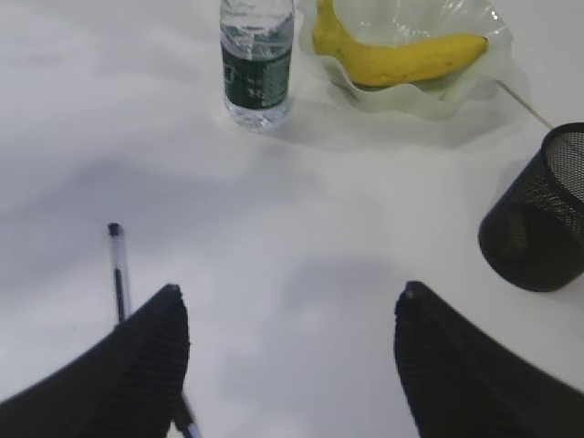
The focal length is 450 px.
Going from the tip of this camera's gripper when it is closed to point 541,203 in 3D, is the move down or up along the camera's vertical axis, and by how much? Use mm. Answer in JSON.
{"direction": "up", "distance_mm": 24}

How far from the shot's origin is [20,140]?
0.40m

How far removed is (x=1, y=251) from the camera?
1.090 ft

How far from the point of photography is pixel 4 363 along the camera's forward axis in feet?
0.93

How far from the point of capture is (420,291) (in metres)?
0.11

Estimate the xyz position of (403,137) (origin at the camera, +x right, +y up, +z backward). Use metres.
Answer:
(0.107, 0.062, -0.437)

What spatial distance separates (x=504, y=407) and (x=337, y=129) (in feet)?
1.26

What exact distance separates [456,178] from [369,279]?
0.459 feet

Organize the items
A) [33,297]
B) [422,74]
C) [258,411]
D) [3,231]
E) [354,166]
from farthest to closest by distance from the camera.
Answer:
1. [422,74]
2. [354,166]
3. [3,231]
4. [33,297]
5. [258,411]

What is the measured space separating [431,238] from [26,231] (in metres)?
0.32

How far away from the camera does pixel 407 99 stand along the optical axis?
41.9 centimetres

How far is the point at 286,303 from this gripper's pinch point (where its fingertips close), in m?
0.21

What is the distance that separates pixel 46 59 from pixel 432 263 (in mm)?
430

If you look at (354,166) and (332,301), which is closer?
(332,301)

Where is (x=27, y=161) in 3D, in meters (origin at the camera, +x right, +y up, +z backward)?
(-0.226, 0.033, -0.384)

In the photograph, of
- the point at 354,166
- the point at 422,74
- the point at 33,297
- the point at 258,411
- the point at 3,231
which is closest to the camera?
the point at 258,411

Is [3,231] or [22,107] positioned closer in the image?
[3,231]

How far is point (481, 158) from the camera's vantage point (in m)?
0.43

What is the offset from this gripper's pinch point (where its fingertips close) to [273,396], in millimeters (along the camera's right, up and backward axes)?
(-12, -98, -164)

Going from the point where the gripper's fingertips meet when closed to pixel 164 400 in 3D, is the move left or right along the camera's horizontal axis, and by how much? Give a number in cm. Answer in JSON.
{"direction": "left", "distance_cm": 2.7}

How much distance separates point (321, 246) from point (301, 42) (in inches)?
7.99

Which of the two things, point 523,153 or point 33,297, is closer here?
point 33,297

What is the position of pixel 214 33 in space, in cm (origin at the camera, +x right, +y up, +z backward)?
(-9.0, 19.2, -51.4)

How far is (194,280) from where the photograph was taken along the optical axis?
32.8cm

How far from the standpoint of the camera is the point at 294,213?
1.220 ft

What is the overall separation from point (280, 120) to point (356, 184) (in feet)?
0.33

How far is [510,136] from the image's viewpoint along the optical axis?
0.45 meters
